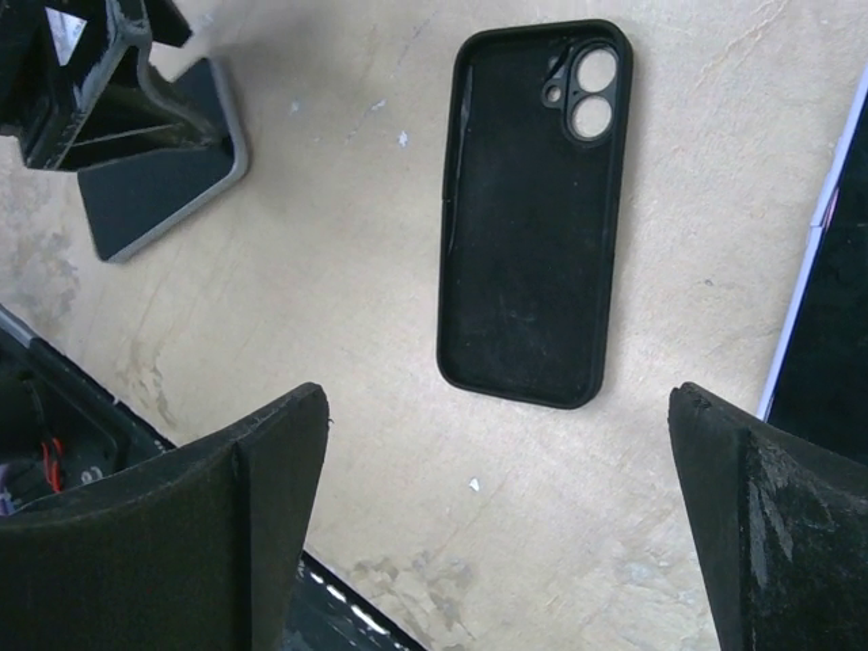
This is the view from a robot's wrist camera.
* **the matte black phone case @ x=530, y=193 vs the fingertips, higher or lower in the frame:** higher
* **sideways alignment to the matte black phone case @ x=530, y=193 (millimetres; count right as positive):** 13
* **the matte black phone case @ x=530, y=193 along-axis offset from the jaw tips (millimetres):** 117
